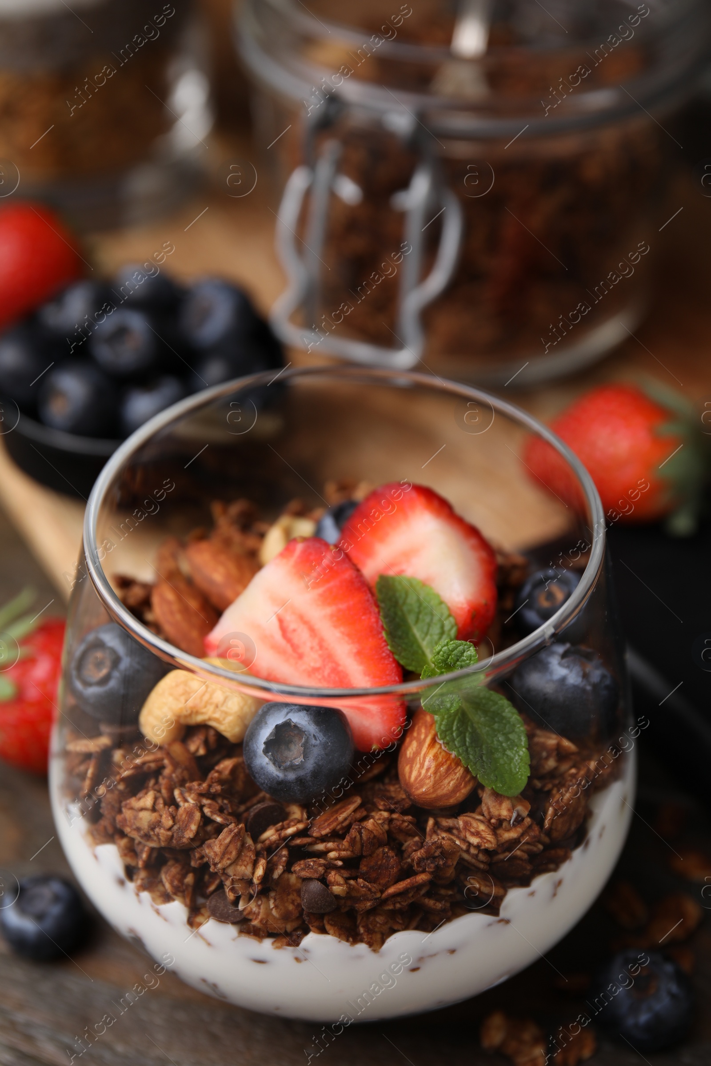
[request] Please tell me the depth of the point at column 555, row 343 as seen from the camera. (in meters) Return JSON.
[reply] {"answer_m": 0.417}
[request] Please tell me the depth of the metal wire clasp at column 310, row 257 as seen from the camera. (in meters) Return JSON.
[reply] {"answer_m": 0.408}
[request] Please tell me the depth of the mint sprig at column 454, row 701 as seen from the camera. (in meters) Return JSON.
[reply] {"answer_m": 0.230}
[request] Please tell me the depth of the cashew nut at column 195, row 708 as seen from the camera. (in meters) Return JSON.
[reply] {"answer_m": 0.237}
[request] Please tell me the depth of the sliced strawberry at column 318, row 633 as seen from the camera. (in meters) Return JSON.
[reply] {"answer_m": 0.250}
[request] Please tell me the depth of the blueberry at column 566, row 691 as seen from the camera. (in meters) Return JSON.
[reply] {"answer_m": 0.245}
